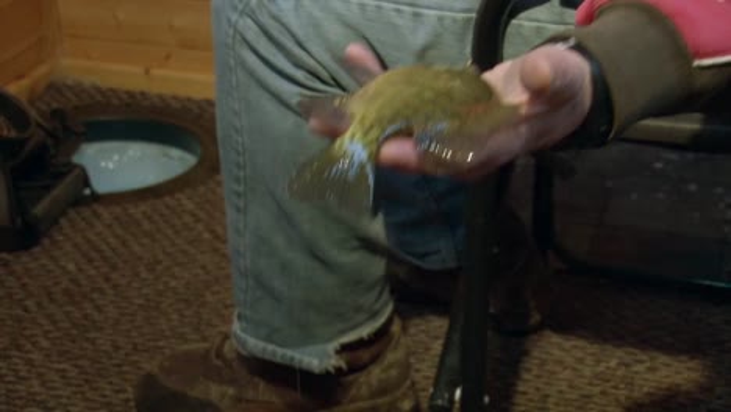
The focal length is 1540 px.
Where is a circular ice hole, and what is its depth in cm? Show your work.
Location: (135, 153)
Endpoints: (74, 156), (200, 149)
Size in the image = √((200 - 74)² + (156 - 149)²) = 126 px
Physical size ≈ 22.0 cm
Depth = focal length · physical size / size in the image = 1540 · 22.0 / 126 = 268.9 cm
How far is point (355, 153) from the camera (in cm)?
114.7
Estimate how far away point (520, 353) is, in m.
1.908
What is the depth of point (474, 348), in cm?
144.5
